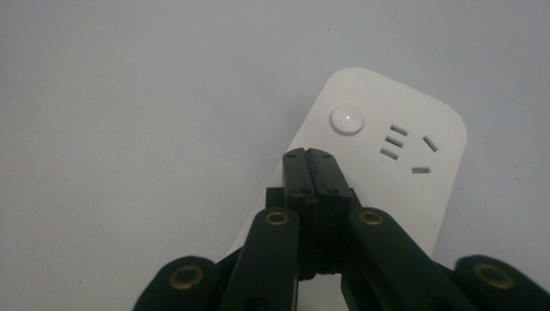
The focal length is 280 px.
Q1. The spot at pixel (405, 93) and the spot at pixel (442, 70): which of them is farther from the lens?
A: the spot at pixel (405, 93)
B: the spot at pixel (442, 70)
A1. B: the spot at pixel (442, 70)

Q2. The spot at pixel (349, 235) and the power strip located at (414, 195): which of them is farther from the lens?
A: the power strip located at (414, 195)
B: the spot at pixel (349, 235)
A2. A: the power strip located at (414, 195)

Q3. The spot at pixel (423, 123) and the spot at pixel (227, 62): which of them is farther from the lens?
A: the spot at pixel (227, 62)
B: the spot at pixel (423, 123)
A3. A: the spot at pixel (227, 62)

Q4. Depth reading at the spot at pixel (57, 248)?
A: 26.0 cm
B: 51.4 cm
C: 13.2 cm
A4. C: 13.2 cm

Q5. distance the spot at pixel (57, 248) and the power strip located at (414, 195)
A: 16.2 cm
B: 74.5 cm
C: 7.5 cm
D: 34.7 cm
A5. A: 16.2 cm

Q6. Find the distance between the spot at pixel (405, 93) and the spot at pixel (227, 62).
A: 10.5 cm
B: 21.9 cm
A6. A: 10.5 cm

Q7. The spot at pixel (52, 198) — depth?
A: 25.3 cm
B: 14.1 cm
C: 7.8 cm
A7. B: 14.1 cm

